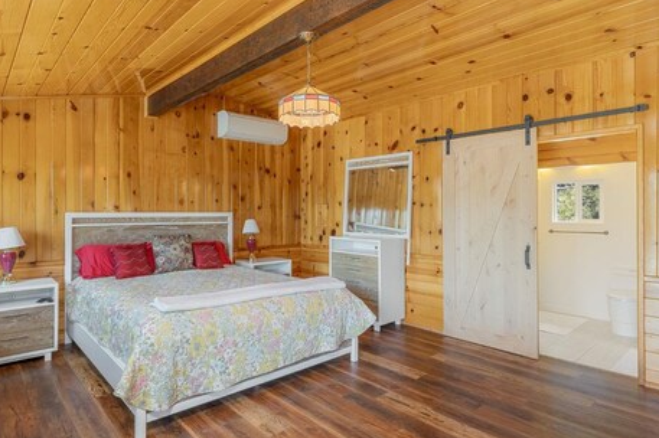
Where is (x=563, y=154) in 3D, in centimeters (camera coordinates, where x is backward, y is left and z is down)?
(-536, -279, -78)

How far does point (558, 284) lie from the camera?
5749mm

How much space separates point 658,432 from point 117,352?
3.34 meters

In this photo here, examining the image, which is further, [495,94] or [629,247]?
[629,247]

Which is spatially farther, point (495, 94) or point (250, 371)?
point (495, 94)

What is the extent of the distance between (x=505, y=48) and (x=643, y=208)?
5.21 ft

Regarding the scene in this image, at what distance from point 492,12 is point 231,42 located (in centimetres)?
181

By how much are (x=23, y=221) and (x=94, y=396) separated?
1934 mm

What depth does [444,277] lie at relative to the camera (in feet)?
14.8

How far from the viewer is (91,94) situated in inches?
154

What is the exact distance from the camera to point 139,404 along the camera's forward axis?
86.5 inches

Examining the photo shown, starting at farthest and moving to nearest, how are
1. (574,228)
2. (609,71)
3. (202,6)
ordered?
1. (574,228)
2. (609,71)
3. (202,6)

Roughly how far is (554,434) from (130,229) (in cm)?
393

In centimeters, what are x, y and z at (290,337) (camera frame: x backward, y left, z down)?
(-293, 29, 85)

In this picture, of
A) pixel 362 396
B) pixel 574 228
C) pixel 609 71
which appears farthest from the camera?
pixel 574 228

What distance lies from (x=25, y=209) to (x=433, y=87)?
4.14m

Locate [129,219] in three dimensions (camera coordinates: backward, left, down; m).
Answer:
(-4.17, 2.15, 0.01)

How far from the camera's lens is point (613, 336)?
4647 mm

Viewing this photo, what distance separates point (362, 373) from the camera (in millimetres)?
3335

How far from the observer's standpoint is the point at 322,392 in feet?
9.70

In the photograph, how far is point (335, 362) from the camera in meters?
3.53

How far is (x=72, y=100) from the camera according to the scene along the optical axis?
3.83m

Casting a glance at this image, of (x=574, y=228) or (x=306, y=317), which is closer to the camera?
(x=306, y=317)
